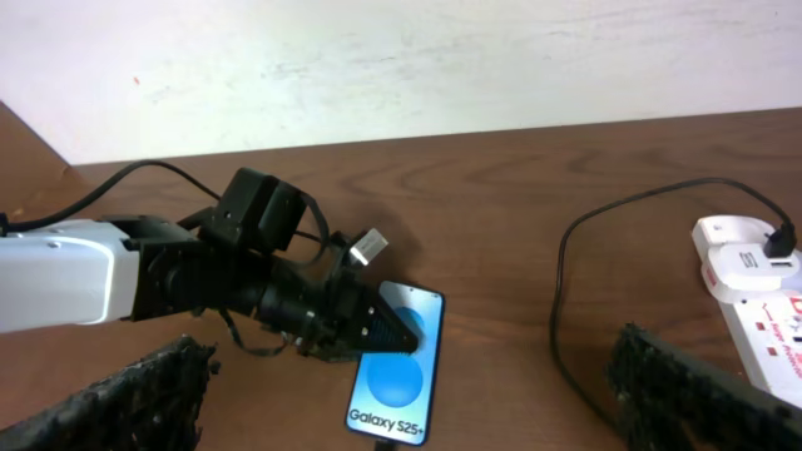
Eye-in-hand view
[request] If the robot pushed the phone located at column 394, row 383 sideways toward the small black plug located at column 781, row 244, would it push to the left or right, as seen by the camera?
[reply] right
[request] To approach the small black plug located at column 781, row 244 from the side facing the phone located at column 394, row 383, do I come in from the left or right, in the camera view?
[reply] left
